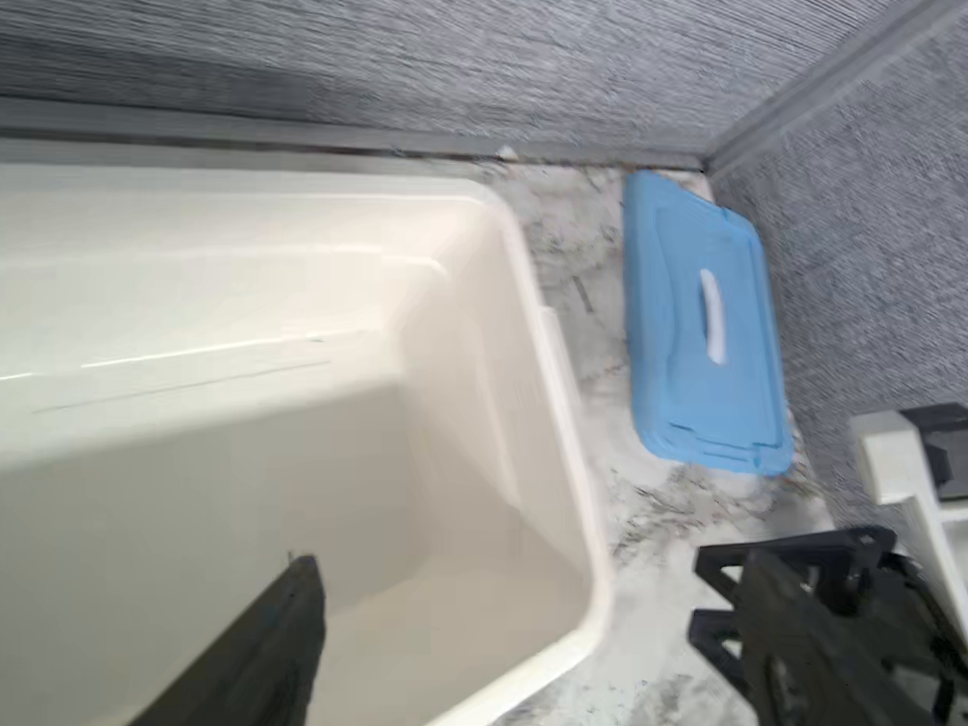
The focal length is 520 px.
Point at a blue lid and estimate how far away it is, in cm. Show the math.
Location: (706, 373)
Edge pixels: (695, 195), (715, 466)
Apparent span = sqrt((715 - 695)^2 + (466 - 195)^2) = 272 px
Physical span: about 32.0 cm
Depth = focal length * physical span / apparent span = 520 * 32.0 / 272 = 61.2 cm
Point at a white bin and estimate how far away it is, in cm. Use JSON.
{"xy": [108, 385], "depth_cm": 32.0}
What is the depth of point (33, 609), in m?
0.27
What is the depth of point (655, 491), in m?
0.52
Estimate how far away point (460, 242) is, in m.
0.32
